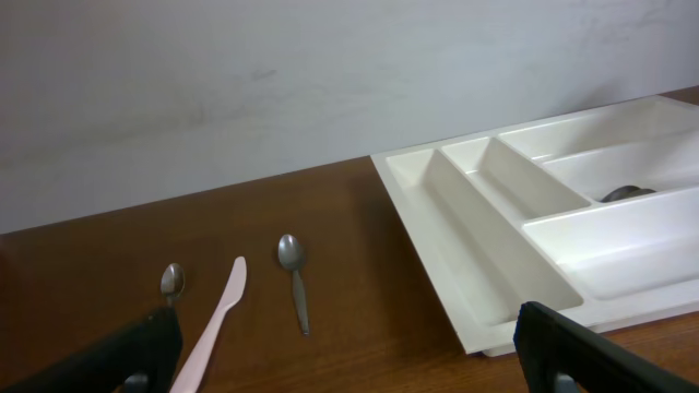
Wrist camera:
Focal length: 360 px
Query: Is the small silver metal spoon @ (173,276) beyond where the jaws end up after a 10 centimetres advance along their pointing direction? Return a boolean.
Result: True
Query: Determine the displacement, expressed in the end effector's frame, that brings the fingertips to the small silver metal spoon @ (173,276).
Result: Left 20.1 centimetres / down 18.4 centimetres / forward 24.8 centimetres.
